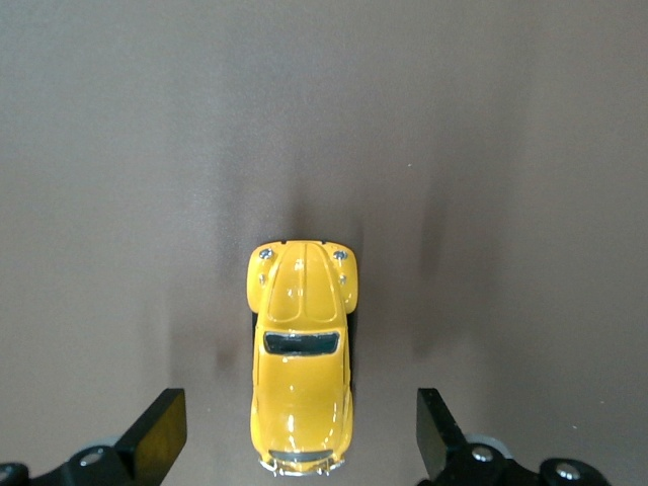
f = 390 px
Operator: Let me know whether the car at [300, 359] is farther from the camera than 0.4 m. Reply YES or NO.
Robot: NO
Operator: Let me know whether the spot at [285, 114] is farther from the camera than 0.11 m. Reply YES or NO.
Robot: YES
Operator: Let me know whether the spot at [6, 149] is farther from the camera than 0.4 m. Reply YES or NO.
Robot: NO
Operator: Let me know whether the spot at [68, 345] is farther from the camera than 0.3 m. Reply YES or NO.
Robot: NO
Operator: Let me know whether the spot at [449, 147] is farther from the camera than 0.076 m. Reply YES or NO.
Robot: YES
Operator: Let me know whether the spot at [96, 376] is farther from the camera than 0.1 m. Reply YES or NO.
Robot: YES
